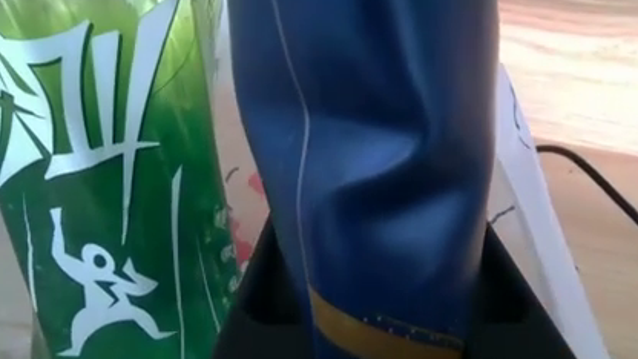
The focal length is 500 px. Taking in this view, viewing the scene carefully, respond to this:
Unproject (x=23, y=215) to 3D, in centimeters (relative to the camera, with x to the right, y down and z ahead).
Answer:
(-7.8, 1.0, 13.6)

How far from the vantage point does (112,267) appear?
0.464ft

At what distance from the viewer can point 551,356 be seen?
2.84 inches

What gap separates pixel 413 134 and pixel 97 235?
0.109 metres

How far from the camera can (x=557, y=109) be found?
427 mm

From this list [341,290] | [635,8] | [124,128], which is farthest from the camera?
[635,8]

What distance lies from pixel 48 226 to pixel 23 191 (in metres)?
0.011

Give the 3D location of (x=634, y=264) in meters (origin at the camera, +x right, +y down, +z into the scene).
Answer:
(0.182, 0.049, 0.284)

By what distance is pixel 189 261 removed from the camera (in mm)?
153

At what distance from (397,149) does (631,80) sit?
42.9 centimetres

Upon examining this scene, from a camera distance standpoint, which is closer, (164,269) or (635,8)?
(164,269)

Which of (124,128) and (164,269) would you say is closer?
(124,128)

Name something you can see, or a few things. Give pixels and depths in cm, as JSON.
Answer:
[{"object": "bottle", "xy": [97, 177], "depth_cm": 12.7}, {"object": "pouch", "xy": [365, 115], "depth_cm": 5.4}]

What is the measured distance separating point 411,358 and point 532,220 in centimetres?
11.4

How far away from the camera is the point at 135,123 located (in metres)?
0.125

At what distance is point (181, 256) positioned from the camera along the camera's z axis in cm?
15.1

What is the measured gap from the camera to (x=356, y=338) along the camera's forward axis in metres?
0.066

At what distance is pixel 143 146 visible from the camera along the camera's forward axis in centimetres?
12.9
